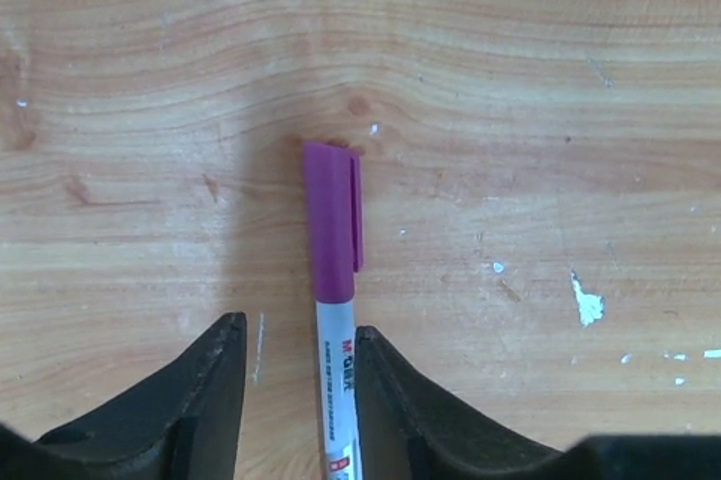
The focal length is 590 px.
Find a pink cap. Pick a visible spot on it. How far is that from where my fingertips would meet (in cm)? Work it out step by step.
Where the fingertips would meet: pixel (298, 333), depth ~ 14.9 cm
Pink cap: pixel (332, 169), depth ~ 14.8 cm
Forward = object depth - fingertip depth = 14.8 - 14.9 = -0.1 cm
Right of the fingertips ~ 0.9 cm
Down from the fingertips ~ -4.2 cm
Total distance = sqrt(forward**2 + right**2 + down**2) = sqrt((-0.1)**2 + 0.9**2 + (-4.2)**2) = 4.3 cm
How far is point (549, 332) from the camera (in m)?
0.166
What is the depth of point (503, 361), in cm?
16.9
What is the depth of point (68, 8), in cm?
14.5
